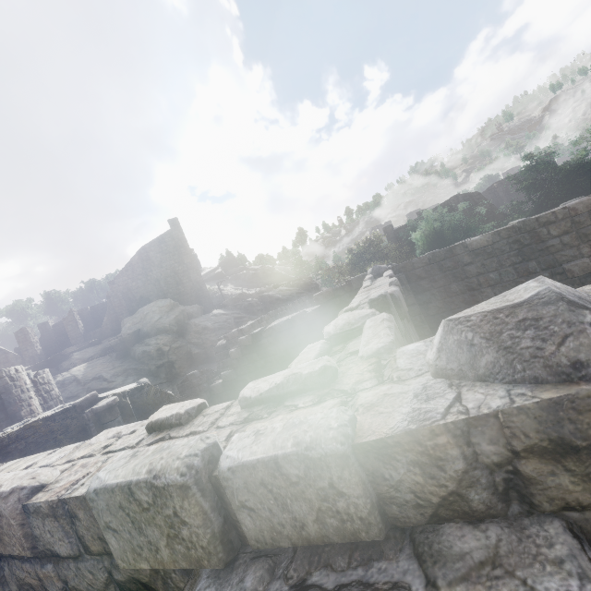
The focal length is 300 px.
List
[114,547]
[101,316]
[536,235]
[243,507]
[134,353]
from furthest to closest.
[101,316]
[134,353]
[536,235]
[114,547]
[243,507]

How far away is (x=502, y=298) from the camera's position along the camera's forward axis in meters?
1.04

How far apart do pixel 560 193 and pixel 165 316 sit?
39078 millimetres

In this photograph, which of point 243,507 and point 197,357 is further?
point 197,357

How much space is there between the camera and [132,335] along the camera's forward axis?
2900cm

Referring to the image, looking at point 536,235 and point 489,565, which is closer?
point 489,565

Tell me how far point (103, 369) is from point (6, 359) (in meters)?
14.4

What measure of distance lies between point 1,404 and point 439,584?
18169 mm

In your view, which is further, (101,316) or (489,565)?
(101,316)

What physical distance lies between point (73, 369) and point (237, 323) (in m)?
15.7

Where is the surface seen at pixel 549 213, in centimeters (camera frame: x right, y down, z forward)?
(728, -234, 845)

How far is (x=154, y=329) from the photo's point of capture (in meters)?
30.4

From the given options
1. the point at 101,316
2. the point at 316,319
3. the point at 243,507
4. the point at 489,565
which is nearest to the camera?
the point at 489,565

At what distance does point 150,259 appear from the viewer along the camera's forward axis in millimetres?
37000

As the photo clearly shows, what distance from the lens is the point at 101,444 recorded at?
219 centimetres

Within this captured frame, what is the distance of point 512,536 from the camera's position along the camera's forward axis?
0.78 meters

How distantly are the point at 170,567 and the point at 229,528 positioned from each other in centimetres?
31

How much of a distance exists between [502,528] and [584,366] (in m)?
0.49

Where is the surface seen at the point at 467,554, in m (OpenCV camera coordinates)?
(0.46, 0.68, 0.78)

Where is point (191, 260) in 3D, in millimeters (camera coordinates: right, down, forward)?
(-13370, -4457, 38031)

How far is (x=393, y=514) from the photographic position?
935mm

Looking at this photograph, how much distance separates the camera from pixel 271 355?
1209 cm

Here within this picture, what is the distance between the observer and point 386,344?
158cm
